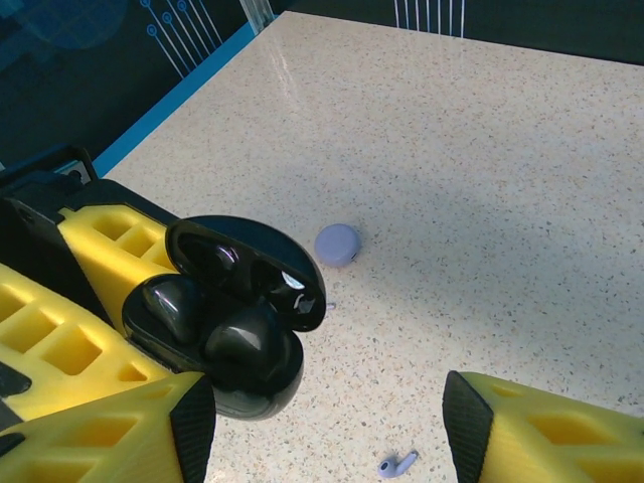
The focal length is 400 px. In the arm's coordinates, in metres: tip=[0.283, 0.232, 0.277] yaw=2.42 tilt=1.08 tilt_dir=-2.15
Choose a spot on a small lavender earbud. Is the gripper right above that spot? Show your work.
Small lavender earbud: at (389, 468)
Going straight down, the gripper lands at: (414, 476)
Error right in the image ≈ -0.017 m
Error up in the image ≈ 0.005 m
Image right, in the arm's axes = (cos(yaw), sin(yaw)) = (cos(2.42), sin(2.42)) = (-0.751, 0.661)
Image up, in the arm's axes = (-sin(yaw), cos(yaw)) = (-0.661, -0.751)
Move = error right × image right + error up × image up = -0.017 × (-0.751, 0.661) + 0.005 × (-0.661, -0.751) = (0.009, -0.015) m
Goal = tip + move = (0.283, 0.232) + (0.009, -0.015) = (0.292, 0.217) m
Length of the move = √(0.009² + (-0.015)²) = 0.017 m
Lined up (within 0.02 m)? 0.017 < 0.02, so yes
